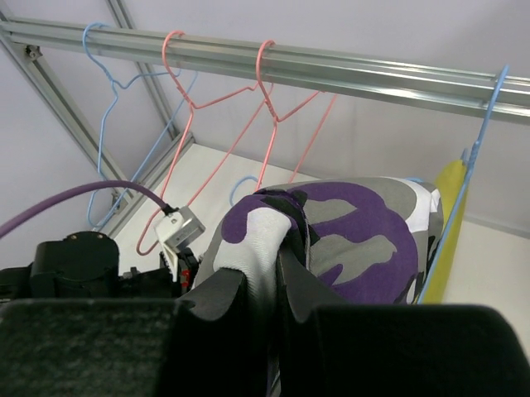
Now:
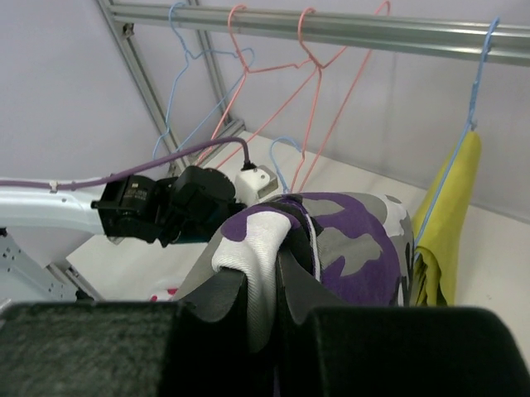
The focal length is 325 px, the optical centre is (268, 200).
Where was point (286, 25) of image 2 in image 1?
[237, 62]
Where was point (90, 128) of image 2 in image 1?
[3, 173]
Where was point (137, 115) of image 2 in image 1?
[63, 147]
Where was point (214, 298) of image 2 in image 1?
on the gripper
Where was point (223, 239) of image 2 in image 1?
moved
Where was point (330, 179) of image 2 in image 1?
hidden
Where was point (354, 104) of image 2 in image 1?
[313, 117]
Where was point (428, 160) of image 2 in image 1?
[395, 172]
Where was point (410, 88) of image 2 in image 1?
[373, 101]
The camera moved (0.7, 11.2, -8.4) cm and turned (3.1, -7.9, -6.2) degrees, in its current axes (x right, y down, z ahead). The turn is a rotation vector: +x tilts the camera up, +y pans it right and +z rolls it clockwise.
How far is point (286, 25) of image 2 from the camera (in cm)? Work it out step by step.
Same point in image 1: (237, 62)
Lens distortion: small
Corrected for the turn = (237, 62) rotated by (-3.1, 7.9, 6.2) degrees = (296, 82)
Parallax in y = 82 − 25 = 57 px
Pixels from centre = 82 − 200 = -118 px
Depth = (focal length × move down − pixels from centre × move ahead) ÷ parallax = (325 × 11.2 − (-118) × (-8.4)) ÷ 57 = (3640 − 991.2) ÷ 57 = 2648.8 ÷ 57 = 46.5 cm
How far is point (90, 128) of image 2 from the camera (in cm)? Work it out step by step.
Same point in image 1: (3, 173)
Lens distortion: small
Corrected for the turn = (3, 173) rotated by (-3.1, 7.9, 6.2) degrees = (74, 169)
Parallax in y = 169 − 128 = 41 px
Pixels from centre = 169 − 200 = -31 px
Depth = (focal length × move down − pixels from centre × move ahead) ÷ parallax = (325 × 11.2 − (-31) × (-8.4)) ÷ 41 = (3640 − 260.4) ÷ 41 = 3379.6 ÷ 41 = 82.4 cm
